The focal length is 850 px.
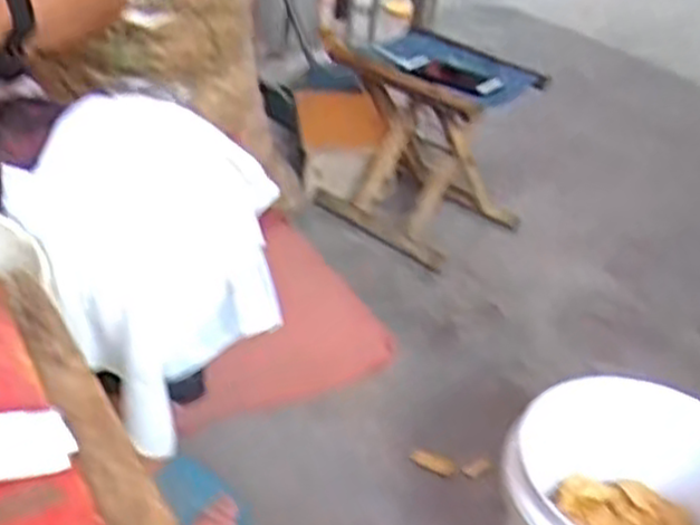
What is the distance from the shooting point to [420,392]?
3.935 ft

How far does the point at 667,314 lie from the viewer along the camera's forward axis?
4.505 ft

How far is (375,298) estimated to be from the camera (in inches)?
52.32

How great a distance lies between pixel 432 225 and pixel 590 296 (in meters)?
0.291

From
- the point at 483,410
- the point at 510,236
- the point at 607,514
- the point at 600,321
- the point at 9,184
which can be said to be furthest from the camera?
the point at 510,236

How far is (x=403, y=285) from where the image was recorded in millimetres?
1342

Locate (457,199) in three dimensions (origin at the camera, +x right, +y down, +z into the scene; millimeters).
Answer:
(192, -113, 1527)

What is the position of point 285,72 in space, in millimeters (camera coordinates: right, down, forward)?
(-138, -405, 1816)

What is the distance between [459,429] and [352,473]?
0.198 meters

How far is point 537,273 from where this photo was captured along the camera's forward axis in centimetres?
146.3

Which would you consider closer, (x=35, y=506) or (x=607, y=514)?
(x=35, y=506)

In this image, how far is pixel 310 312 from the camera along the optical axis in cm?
130.0

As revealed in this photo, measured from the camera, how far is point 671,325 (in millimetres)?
1382

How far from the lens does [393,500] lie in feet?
3.311

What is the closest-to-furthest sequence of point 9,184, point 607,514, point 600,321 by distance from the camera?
point 9,184 < point 607,514 < point 600,321

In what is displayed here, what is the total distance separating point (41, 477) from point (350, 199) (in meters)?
1.147

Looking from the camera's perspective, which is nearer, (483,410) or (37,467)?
(37,467)

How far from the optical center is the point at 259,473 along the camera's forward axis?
3.290 feet

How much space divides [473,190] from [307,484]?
0.690 metres

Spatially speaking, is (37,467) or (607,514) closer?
(37,467)

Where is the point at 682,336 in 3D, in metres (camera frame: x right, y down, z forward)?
(0.542, 0.121, 1.383)

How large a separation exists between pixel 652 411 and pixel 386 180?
750 mm

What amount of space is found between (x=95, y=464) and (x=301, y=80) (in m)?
1.442
